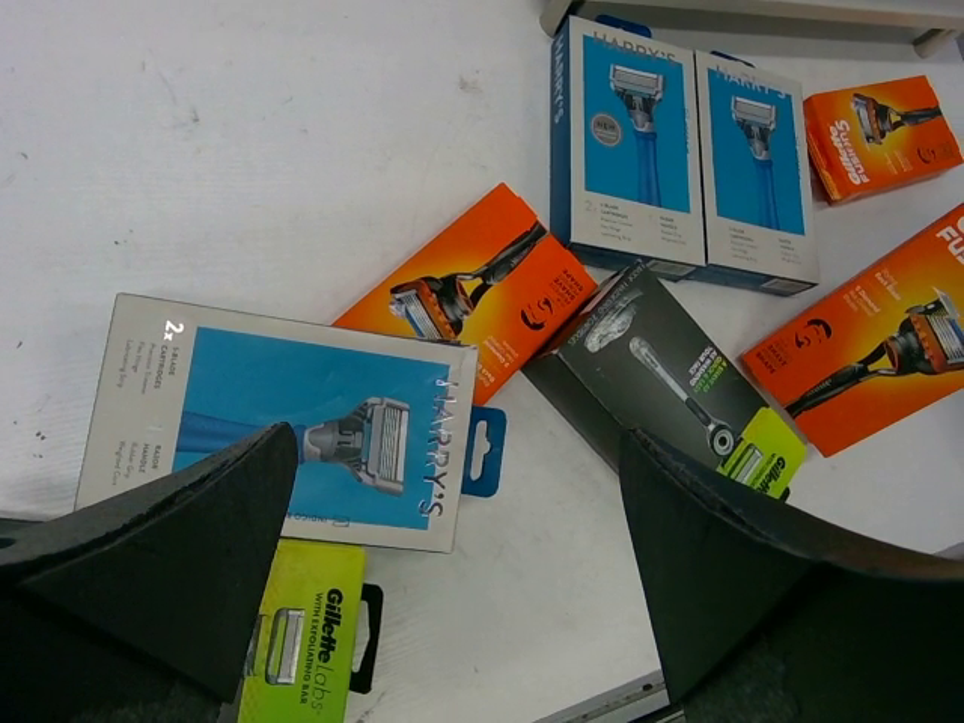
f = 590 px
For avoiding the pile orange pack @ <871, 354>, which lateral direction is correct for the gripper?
left
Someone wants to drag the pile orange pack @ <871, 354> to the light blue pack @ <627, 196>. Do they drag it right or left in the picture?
left
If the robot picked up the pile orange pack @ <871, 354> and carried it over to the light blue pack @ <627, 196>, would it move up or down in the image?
up
